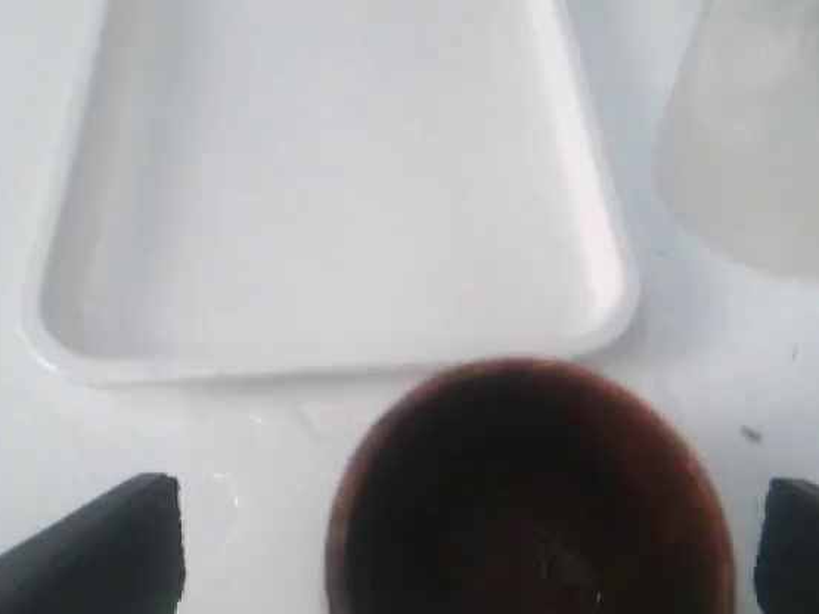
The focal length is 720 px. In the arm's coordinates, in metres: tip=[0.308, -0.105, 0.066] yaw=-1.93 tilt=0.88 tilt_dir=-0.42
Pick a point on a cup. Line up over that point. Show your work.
Cup: at (529, 542)
Going straight down, the gripper lands at: (444, 584)
Gap right in the image ≈ 0.021 m
Gap up in the image ≈ 0.010 m
Image right, in the arm's axes = (cos(yaw), sin(yaw)) = (cos(-1.93), sin(-1.93)) = (-0.352, -0.936)
Image up, in the arm's axes = (-sin(yaw), cos(yaw)) = (0.936, -0.352)
Move = gap right × image right + gap up × image up = 0.021 × (-0.352, -0.936) + 0.010 × (0.936, -0.352) = (0.002, -0.023) m
Goal = tip + move = (0.308, -0.105) + (0.002, -0.023) = (0.310, -0.128) m
Distance to move = √(0.002² + (-0.023)²) = 0.023 m
Lined up before the move (within 0.02 m)? 0.023 ≥ 0.02, so no
